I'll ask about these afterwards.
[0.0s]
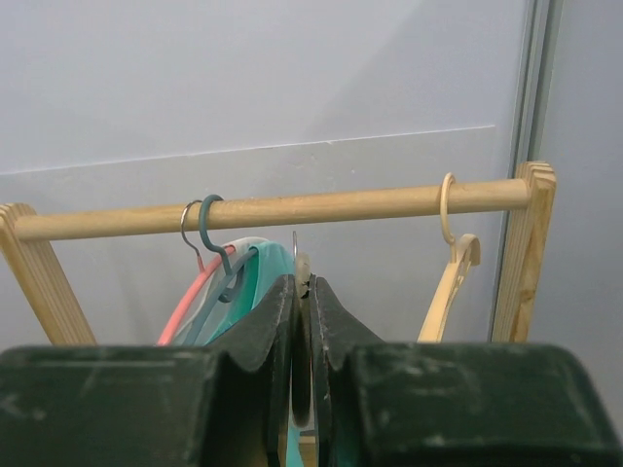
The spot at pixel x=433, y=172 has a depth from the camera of 0.611 metres.
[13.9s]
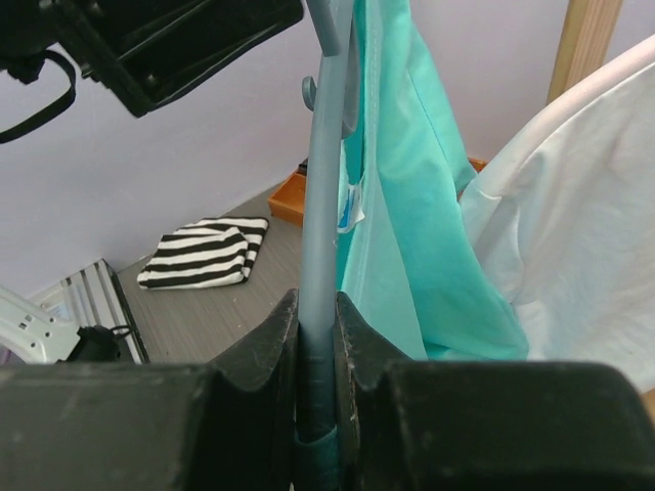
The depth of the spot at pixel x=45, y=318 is 0.496 metres.
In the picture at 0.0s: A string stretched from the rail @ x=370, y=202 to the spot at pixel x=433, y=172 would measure 0.309 metres.
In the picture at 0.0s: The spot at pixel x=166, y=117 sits 0.562 metres from the camera.
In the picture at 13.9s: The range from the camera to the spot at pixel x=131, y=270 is 0.801 metres.
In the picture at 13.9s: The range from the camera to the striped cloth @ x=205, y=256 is 0.767 metres.
